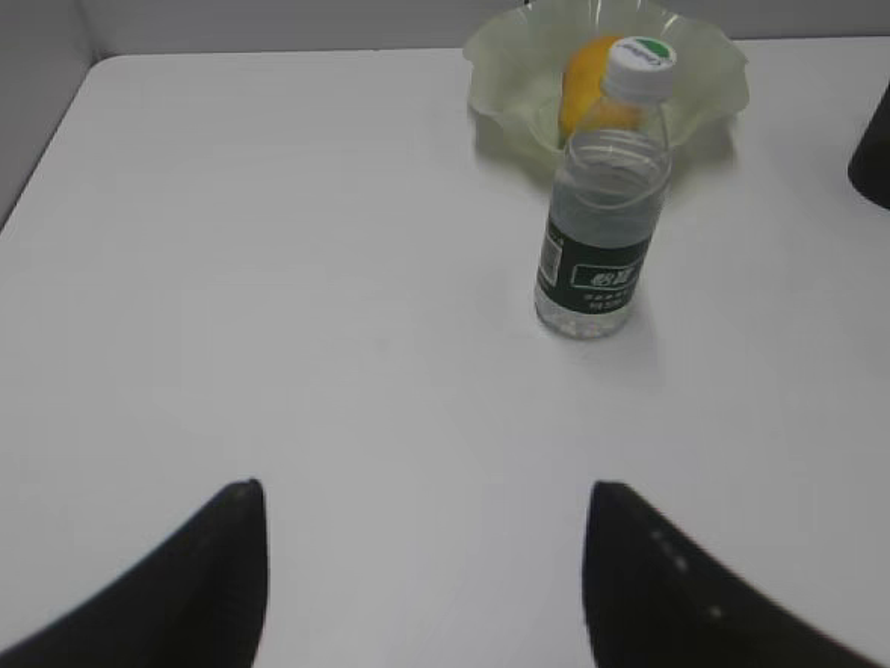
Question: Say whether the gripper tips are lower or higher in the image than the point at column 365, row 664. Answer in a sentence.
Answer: In the image, the gripper tips appear higher than the point at column 365, row 664.

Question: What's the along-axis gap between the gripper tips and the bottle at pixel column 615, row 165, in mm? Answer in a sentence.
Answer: The along-axis distance from the fingertips to the bottle at pixel column 615, row 165 works out to 268mm.

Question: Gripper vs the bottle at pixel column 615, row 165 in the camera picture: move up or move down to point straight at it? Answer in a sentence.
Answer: For the jaws to point directly at the bottle at pixel column 615, row 165, the camera frame direction is up.

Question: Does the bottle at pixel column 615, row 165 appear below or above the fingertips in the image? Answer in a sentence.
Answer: The bottle at pixel column 615, row 165 appears above the fingertips in the image.

